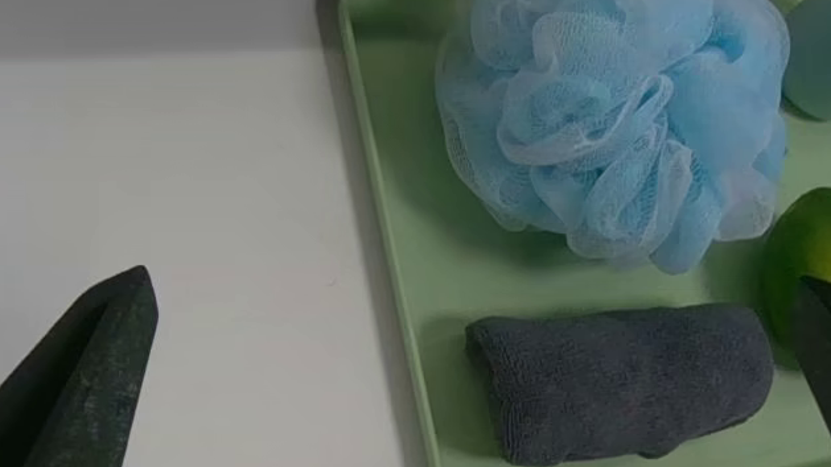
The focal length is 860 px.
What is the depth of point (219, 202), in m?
0.338
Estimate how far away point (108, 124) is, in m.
0.332
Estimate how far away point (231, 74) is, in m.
0.354
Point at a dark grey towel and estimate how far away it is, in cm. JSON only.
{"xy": [618, 381], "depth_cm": 31.0}
